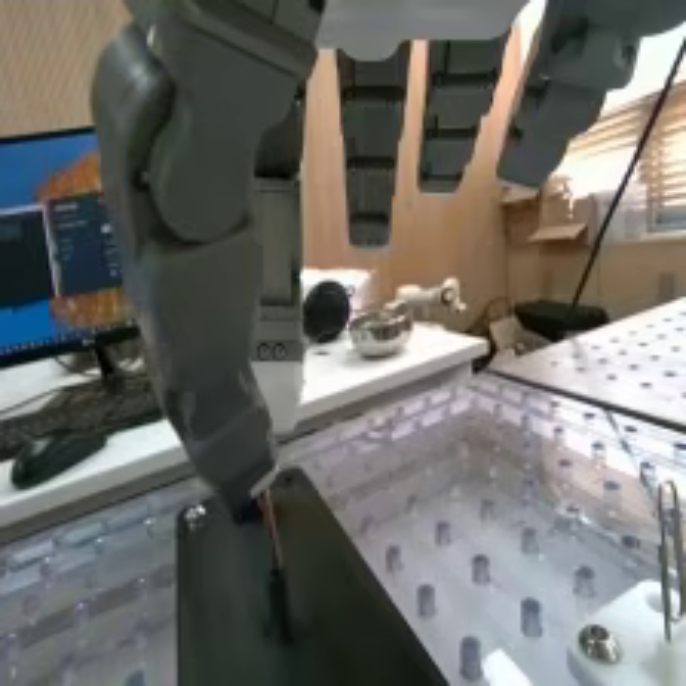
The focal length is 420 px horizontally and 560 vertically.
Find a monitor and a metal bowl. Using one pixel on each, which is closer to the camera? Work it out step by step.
Monitor: pixel (59, 267), depth ~ 81.2 cm
Metal bowl: pixel (384, 332), depth ~ 73.0 cm
Compare the depths: 73.0 < 81.2
Answer: metal bowl
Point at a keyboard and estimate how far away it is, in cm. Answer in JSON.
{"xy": [130, 402], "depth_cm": 70.1}
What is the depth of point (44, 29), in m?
2.139
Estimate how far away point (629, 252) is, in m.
2.415
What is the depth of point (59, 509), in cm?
49.8
